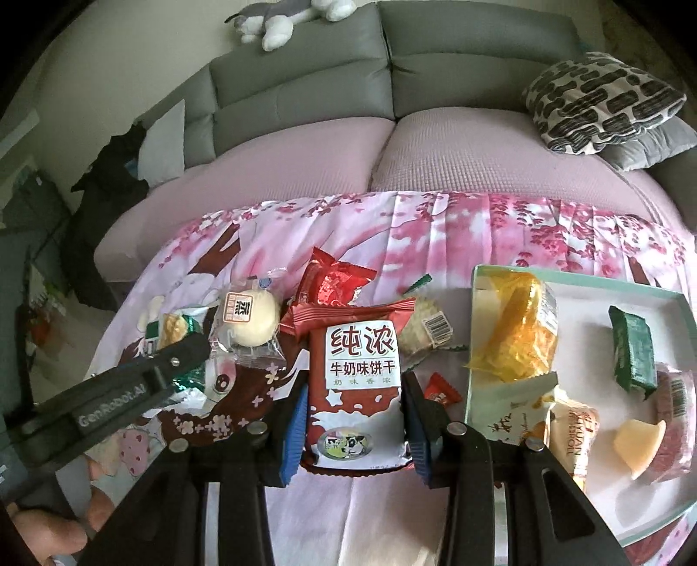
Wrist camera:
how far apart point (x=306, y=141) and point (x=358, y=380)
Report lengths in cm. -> 70.3 cm.
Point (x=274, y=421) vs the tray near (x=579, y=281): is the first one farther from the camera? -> No.
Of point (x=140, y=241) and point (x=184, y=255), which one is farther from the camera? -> Point (x=140, y=241).
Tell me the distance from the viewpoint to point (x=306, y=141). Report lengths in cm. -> 61.0 cm.
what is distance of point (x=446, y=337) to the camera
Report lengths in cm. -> 18.8 cm.
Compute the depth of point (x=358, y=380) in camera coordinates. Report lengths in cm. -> 10.6 cm.
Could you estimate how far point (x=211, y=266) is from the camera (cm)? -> 33.3 cm.
